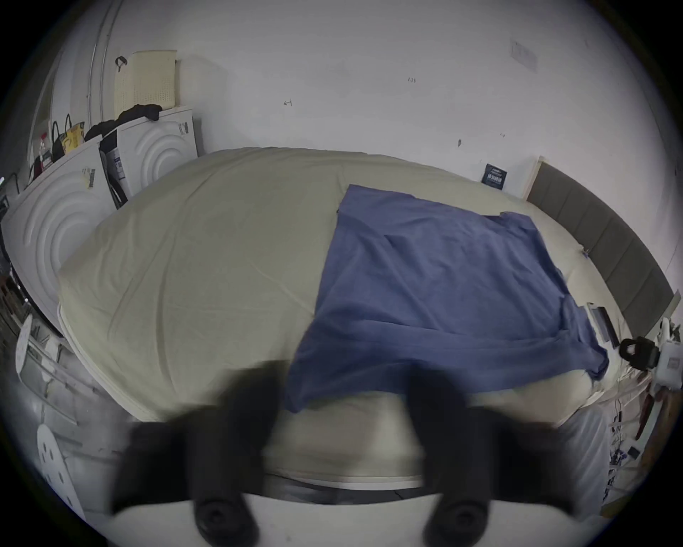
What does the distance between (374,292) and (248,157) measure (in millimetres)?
849

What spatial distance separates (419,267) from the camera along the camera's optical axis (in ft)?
0.939

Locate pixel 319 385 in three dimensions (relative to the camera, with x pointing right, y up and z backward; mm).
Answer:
(-20, -100, -163)

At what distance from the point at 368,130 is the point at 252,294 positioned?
1079 mm

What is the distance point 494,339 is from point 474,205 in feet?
1.752

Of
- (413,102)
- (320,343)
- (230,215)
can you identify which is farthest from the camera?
(413,102)

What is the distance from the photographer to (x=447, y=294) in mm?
260

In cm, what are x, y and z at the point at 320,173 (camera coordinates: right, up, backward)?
(-6.8, 31.8, -58.7)

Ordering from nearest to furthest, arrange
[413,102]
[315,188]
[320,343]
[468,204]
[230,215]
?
[320,343], [230,215], [315,188], [468,204], [413,102]

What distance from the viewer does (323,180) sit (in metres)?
0.541

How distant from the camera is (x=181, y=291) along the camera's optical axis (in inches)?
9.26

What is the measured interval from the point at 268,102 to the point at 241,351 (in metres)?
1.272

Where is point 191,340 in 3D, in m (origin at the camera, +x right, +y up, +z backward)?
(-0.180, -0.079, -0.190)

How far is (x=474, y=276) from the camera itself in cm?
29.2

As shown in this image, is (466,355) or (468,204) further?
(468,204)

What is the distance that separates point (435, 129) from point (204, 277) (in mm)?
1236

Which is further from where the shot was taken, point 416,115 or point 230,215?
point 416,115

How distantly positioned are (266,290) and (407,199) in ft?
1.348

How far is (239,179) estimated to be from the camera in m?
0.537

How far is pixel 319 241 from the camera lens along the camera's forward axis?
333mm

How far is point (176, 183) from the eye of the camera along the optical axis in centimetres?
53.7

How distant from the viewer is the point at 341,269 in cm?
28.2

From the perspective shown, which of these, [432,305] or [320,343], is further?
[432,305]
